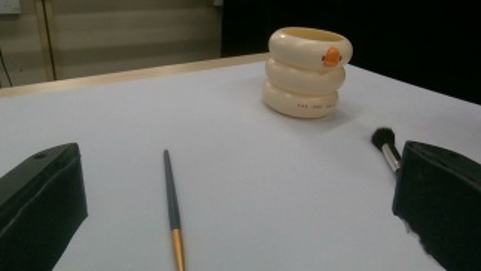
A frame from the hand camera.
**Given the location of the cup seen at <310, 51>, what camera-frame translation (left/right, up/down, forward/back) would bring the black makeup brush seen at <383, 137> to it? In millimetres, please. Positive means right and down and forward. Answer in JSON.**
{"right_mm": -76, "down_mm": -99, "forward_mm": 15}

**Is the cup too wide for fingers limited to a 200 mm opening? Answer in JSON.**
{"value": false}

